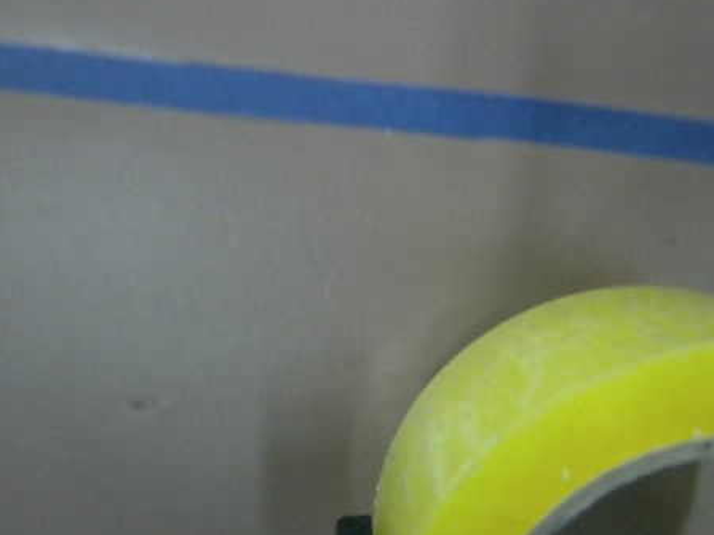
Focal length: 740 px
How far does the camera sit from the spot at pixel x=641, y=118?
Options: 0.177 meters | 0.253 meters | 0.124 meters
0.177 meters
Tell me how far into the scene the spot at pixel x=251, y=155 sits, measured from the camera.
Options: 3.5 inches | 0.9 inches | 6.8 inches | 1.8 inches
6.8 inches
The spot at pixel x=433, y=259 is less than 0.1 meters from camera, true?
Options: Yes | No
No
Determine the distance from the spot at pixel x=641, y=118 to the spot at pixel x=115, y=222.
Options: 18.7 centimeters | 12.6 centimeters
12.6 centimeters
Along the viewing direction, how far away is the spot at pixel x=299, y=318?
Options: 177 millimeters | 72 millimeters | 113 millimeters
177 millimeters
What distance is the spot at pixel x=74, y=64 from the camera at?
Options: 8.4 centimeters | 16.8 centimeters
16.8 centimeters
